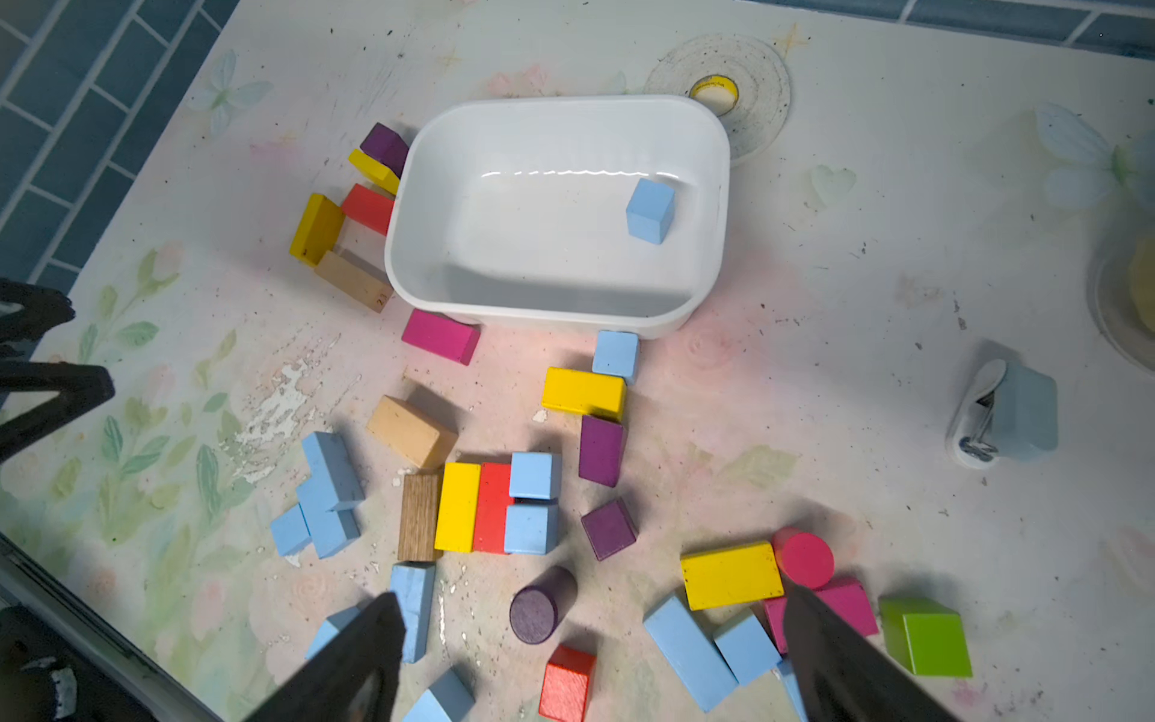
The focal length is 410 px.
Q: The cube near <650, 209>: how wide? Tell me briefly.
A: Around 3.6 cm, I'd say.
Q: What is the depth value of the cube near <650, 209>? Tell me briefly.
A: It's about 31.2 cm away.
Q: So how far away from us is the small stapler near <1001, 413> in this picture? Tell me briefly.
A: 24.1 cm or so.
